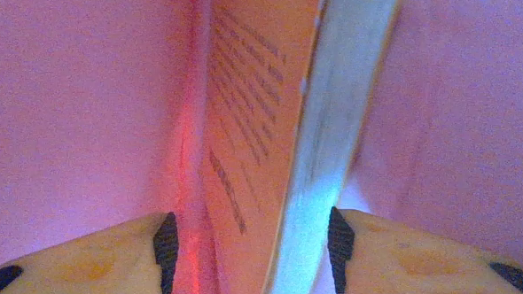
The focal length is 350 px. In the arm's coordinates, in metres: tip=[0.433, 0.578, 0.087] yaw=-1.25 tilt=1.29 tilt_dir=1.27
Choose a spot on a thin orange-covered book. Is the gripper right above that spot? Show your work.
Thin orange-covered book: pixel (272, 61)
Where the gripper would land: (291, 225)
Offset right in the image ≈ 0.000 m
Offset up in the image ≈ 0.045 m
Image right, in the arm's axes = (cos(yaw), sin(yaw)) = (cos(-1.25), sin(-1.25)) = (0.315, -0.949)
Image up, in the arm's axes = (-sin(yaw), cos(yaw)) = (0.949, 0.315)
Move = offset right × image right + offset up × image up = 0.000 × (0.315, -0.949) + 0.045 × (0.949, 0.315) = (0.043, 0.014) m
New position = tip + move = (0.433, 0.578) + (0.043, 0.014) = (0.476, 0.592) m
Distance to move = √(0.043² + 0.014²) = 0.045 m
Lined up (within 0.02 m)? 0.045 ≥ 0.02, so no
